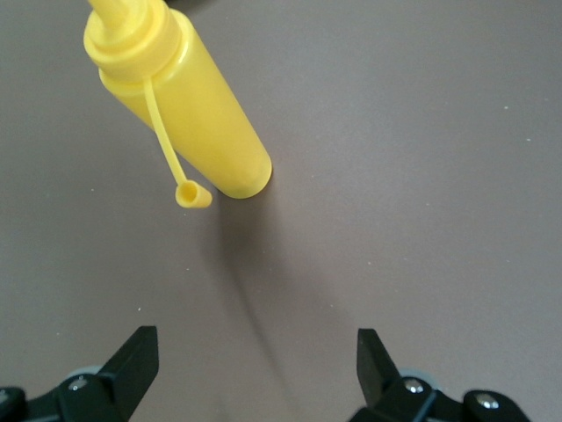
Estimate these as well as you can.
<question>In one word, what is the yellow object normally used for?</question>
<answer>Dispensing</answer>
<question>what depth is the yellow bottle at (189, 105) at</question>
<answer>I'd estimate 155 millimeters.</answer>
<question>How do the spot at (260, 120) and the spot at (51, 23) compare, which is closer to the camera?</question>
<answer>The spot at (260, 120) is the nearer one.</answer>
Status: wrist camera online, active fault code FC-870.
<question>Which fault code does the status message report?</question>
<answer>The reported fault code is FC-870.</answer>
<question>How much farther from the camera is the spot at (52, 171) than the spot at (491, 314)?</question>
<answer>120 millimeters more distance.</answer>
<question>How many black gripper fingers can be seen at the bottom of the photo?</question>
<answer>Two fingers</answer>
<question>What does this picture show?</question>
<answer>A yellow plastic squeeze bottle with an attached cap is on a plain grey surface, with black gripper fingers visible at the bottom edge.</answer>
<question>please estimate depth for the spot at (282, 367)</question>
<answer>About 226 millimeters from the camera.</answer>
